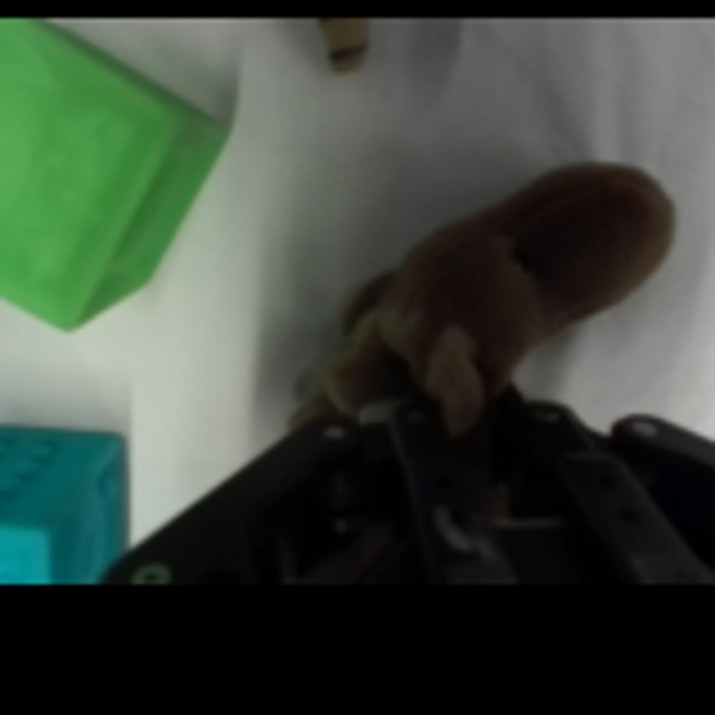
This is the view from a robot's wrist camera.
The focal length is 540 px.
### is the spot at <609, 231> closer than 0.058 m to the camera
no

### What's the distance to the deer at <528, 281> from the camera position? Reply in plain English.
I'd estimate 0.128 m.

### Please report the distance between the lens and the spot at <550, 528>. Reply in plain English.
Approximately 0.090 m.

### the depth at the green cube at <33, 159>? Reply in plain English.
0.108 m.

### Of the spot at <591, 519> and the spot at <564, 379>, which is a longer way from the camera? Reply in plain English.
The spot at <564, 379> is further.

